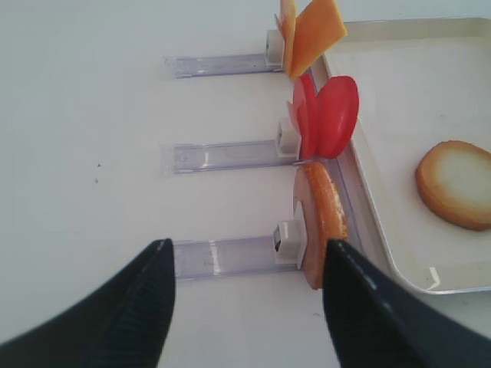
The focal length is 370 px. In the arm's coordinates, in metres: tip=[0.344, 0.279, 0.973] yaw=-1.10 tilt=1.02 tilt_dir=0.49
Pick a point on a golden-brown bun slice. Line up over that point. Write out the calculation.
Golden-brown bun slice: at (454, 172)
Spot straight below the gripper: (257, 366)
Offset right in the picture ≈ 0.198 m
Offset up in the picture ≈ 0.165 m
Picture right, in the arm's axes = (cos(yaw), sin(yaw)) = (cos(-1.10), sin(-1.10)) = (0.454, -0.891)
Picture up, in the arm's axes = (-sin(yaw), cos(yaw)) = (0.891, 0.454)
Move = offset right × picture right + offset up × picture up = 0.198 × (0.454, -0.891) + 0.165 × (0.891, 0.454) = (0.237, -0.102) m
Goal = tip + move = (0.344, 0.279) + (0.237, -0.102) = (0.581, 0.177) m
Length of the move = √(0.237² + (-0.102)²) = 0.258 m
Already lined up (within 0.02 m)? 0.258 ≥ 0.02, so no
